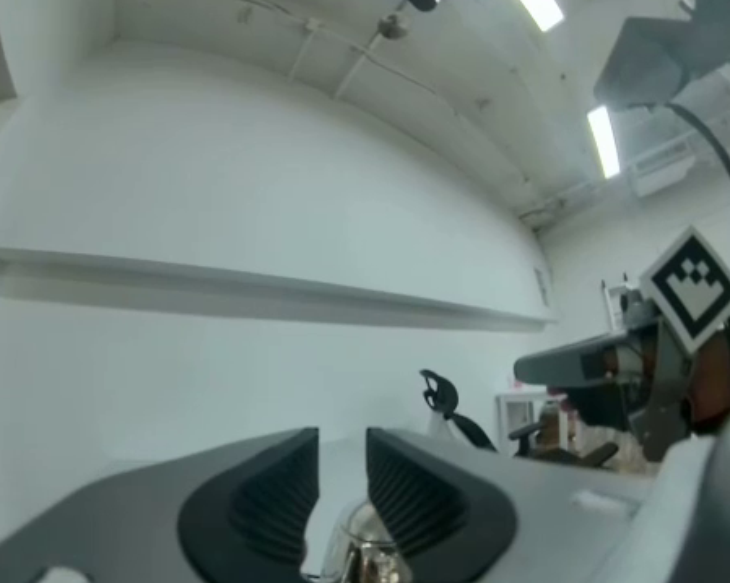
> Tell which is farther away: the point at (415, 312) or the point at (311, 410).
The point at (415, 312)
> Tell which is farther away: the point at (373, 138) or the point at (374, 268).
The point at (373, 138)
> Tell which is farther away: the point at (132, 390) or the point at (173, 195).
The point at (173, 195)
> For this image, determine the depth of the point at (244, 384).
765 mm
> The point at (132, 390) from the point at (244, 384), distance?
384 mm
> Measure the point at (374, 268) to the point at (373, 138), straight line.
996 mm
